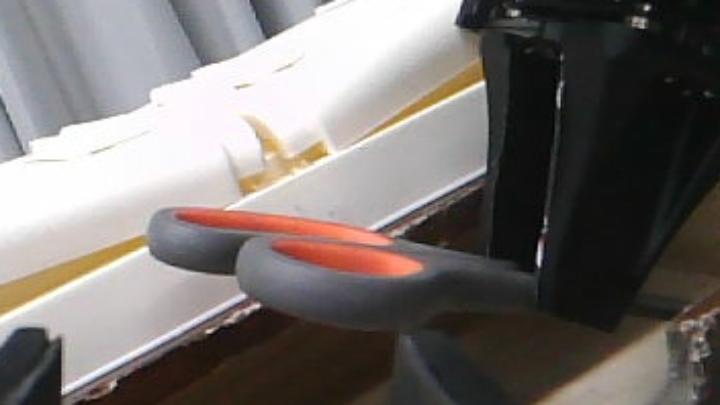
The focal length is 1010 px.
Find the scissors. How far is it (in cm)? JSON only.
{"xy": [334, 275], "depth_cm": 20.8}
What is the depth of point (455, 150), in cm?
33.0
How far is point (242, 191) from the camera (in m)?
0.310
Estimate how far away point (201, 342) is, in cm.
29.2
